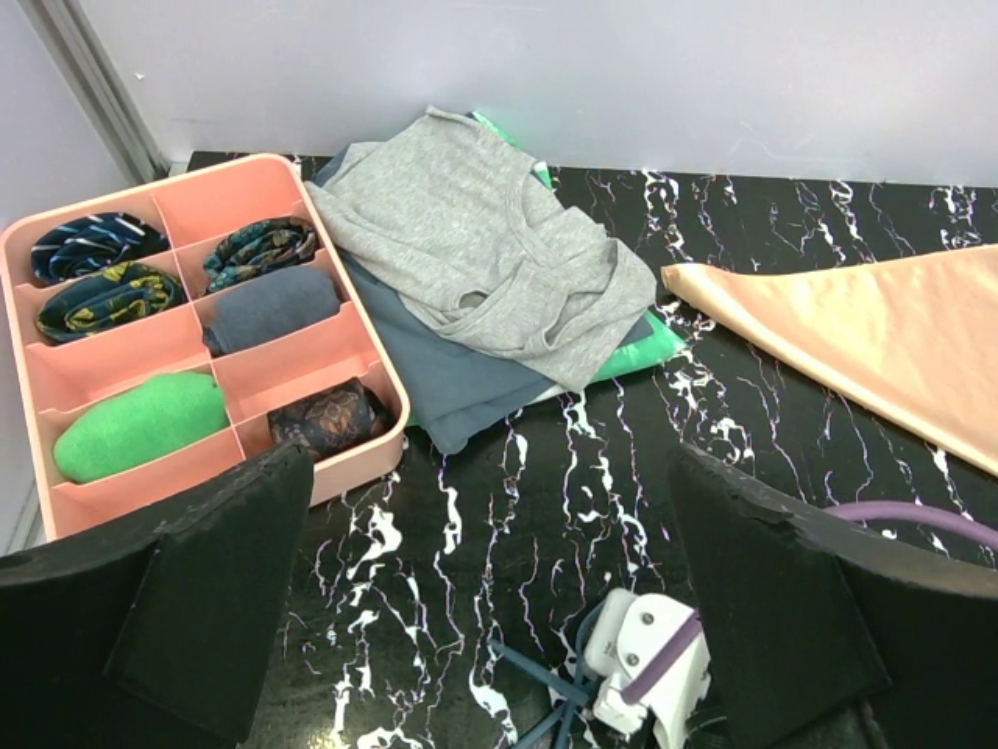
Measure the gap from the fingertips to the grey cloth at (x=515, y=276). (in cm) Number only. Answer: 38.9
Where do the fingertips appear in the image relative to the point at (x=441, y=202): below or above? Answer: below
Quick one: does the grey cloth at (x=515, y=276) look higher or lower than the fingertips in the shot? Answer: higher
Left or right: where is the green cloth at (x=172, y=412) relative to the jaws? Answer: left
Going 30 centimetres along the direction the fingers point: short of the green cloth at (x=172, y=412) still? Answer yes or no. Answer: no
